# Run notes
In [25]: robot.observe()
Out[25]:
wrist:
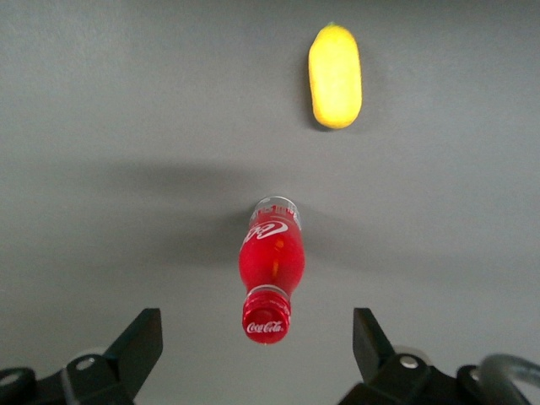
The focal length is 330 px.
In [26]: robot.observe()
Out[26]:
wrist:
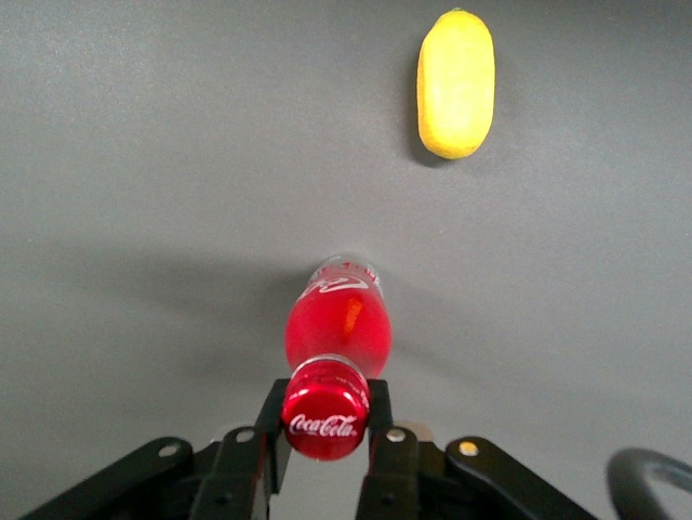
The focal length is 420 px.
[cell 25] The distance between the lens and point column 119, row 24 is 0.302 m.
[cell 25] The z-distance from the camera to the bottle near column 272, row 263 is 0.215 m.
